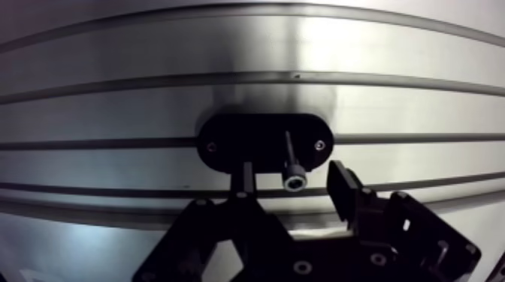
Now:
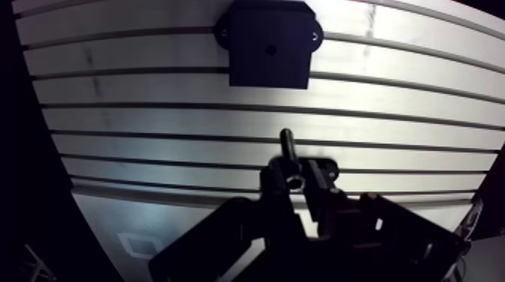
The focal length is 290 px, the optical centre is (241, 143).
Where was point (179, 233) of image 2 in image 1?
[88, 274]
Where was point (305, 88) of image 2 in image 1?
out of view
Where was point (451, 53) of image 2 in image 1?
out of view
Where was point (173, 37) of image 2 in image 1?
out of view
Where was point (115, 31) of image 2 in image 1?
out of view
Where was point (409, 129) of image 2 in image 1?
[441, 47]
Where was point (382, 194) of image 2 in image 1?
[414, 187]
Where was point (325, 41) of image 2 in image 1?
out of view
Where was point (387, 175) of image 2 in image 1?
[419, 147]
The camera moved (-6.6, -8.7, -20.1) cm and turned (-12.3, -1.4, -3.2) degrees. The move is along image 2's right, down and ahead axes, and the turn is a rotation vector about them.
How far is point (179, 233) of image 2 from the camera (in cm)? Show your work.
Same point in image 1: (88, 274)
Lens distortion: too large to triangulate
Depth ~ 51.5 cm
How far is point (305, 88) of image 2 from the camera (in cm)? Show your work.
Same point in image 1: out of view, so can't triangulate
Depth ~ 26.4 cm
